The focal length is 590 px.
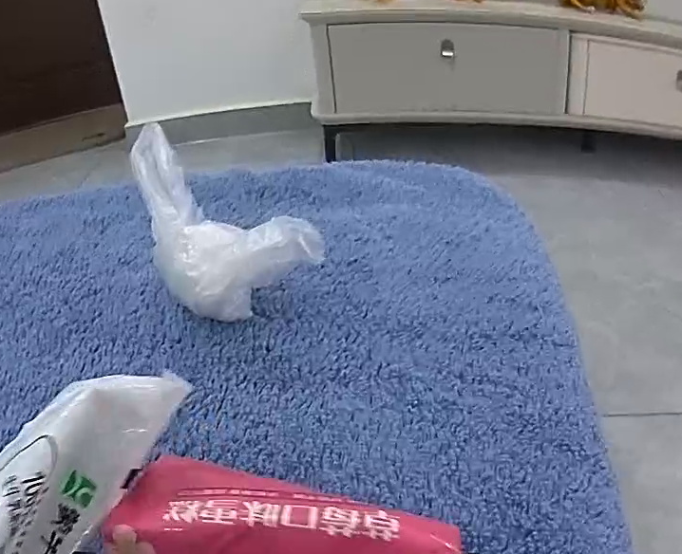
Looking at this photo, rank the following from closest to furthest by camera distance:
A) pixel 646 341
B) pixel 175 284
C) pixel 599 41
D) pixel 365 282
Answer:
pixel 175 284
pixel 365 282
pixel 646 341
pixel 599 41

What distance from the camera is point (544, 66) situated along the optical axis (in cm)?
134.7

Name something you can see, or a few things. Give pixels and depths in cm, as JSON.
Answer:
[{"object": "white printed bag", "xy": [8, 534], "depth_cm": 8.4}, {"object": "blue rug", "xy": [359, 354], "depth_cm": 19.2}]

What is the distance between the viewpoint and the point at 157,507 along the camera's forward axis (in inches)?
3.95

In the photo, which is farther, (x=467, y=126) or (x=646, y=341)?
(x=467, y=126)

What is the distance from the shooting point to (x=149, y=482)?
0.108 meters

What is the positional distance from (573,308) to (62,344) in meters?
0.927

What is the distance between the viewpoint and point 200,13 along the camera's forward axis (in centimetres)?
157.0

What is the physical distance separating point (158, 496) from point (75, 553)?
20mm

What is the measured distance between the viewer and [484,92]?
1396mm

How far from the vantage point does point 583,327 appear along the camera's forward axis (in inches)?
36.90

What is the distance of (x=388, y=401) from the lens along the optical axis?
174mm

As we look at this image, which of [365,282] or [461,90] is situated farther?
[461,90]

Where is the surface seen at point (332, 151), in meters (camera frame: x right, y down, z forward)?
(-0.016, -0.331, 1.513)

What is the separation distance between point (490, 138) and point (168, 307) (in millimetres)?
1533

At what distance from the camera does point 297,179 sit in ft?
0.980

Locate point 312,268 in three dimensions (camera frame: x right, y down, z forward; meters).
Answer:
(-0.011, -0.003, 0.233)

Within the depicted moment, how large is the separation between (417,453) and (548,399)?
1.87 inches
